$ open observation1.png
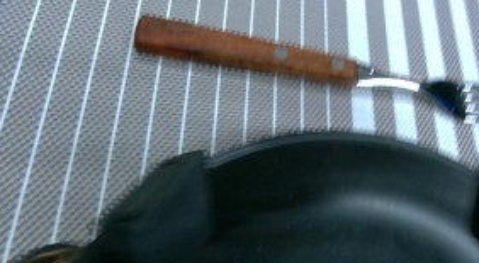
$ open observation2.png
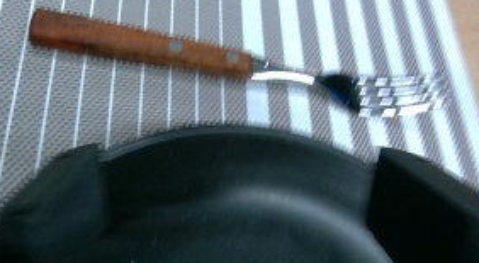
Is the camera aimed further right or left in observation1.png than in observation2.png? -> left
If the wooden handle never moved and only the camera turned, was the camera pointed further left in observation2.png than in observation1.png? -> no
